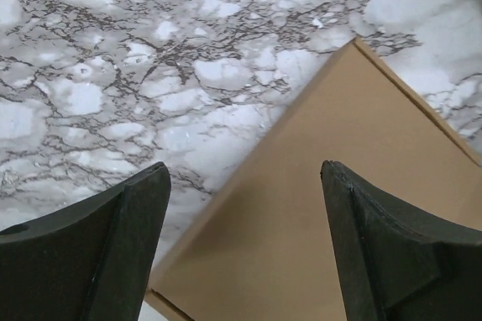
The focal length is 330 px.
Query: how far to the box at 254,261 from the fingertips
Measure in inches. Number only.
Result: 2.8
